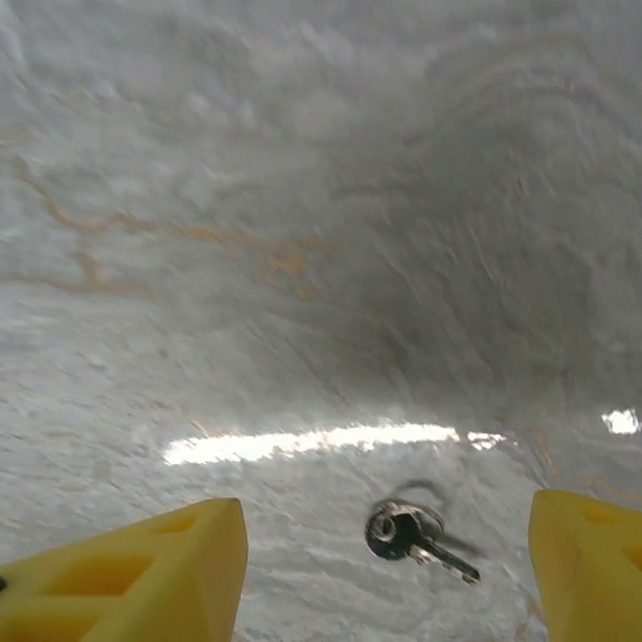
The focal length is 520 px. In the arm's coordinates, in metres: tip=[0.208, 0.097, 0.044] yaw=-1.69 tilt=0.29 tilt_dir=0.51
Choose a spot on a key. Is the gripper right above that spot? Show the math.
Key: at (413, 531)
Going straight down, the gripper lands at: (409, 441)
Offset right in the picture: about 0.001 m
Offset up in the picture: about -0.024 m
Picture right, in the arm's axes = (cos(yaw), sin(yaw)) = (cos(-1.69), sin(-1.69)) = (-0.119, -0.993)
Picture up, in the arm's axes = (-sin(yaw), cos(yaw)) = (0.993, -0.119)
Move = offset right * picture right + offset up * picture up = 0.001 * (-0.119, -0.993) + (-0.024) * (0.993, -0.119) = (-0.024, 0.002) m
Goal = tip + move = (0.208, 0.097) + (-0.024, 0.002) = (0.184, 0.099) m
Length of the move = sqrt((-0.024)^2 + 0.002^2) = 0.024 m
Lined up (within 0.02 m)? 0.024 >= 0.02, so no
